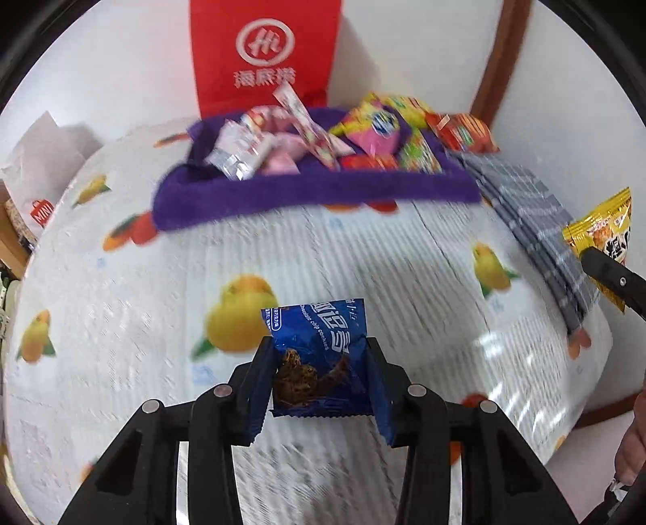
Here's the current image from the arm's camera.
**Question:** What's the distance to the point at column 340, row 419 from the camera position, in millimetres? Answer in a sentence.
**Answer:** The point at column 340, row 419 sits 135 millimetres from the camera.

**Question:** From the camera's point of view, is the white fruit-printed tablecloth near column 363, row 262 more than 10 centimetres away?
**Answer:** yes

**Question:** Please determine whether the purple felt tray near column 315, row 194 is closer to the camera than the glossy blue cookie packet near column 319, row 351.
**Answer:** no

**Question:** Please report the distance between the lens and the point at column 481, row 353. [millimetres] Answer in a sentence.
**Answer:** The point at column 481, row 353 has a depth from the camera of 164 millimetres.

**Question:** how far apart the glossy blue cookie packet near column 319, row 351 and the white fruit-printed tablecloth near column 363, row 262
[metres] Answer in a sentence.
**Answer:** The distance separating the glossy blue cookie packet near column 319, row 351 and the white fruit-printed tablecloth near column 363, row 262 is roughly 0.115 metres.

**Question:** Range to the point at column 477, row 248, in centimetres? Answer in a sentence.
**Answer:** The range from the camera to the point at column 477, row 248 is 23.1 centimetres.

